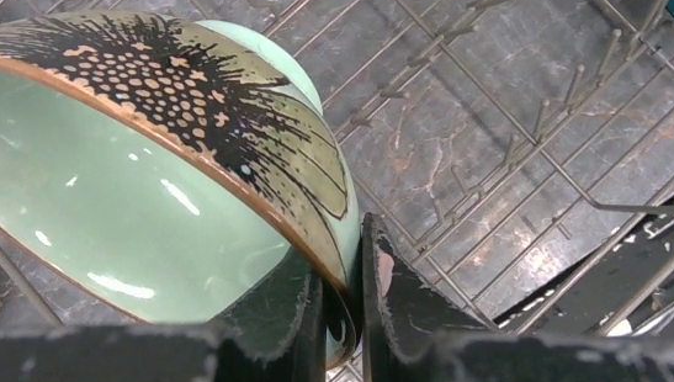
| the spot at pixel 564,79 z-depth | 40.2 cm |
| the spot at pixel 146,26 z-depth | 11.2 cm |
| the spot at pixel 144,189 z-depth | 17.7 cm |
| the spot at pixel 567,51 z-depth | 40.2 cm |
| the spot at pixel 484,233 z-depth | 40.2 cm |
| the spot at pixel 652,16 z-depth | 37.8 cm |
